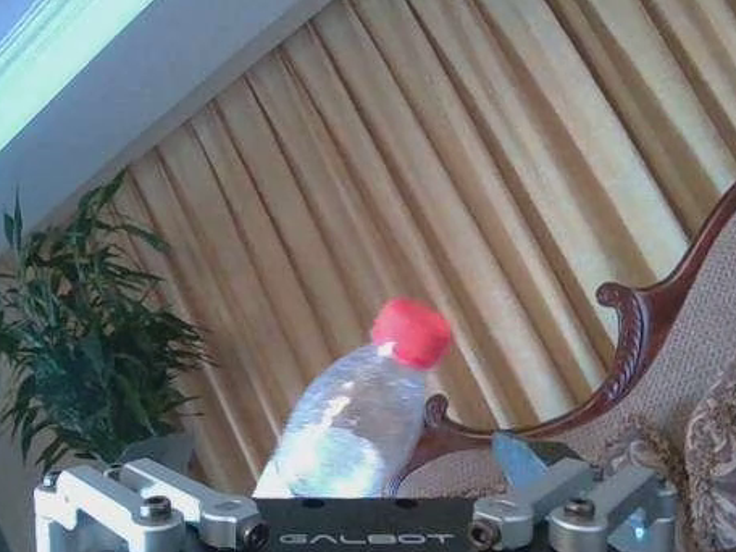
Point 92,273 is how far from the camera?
Point 92,273 sits about 2.19 m away.

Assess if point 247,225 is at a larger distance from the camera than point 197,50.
yes

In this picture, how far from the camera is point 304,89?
That's 2.51 m.

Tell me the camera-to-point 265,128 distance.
That's 2.57 m.

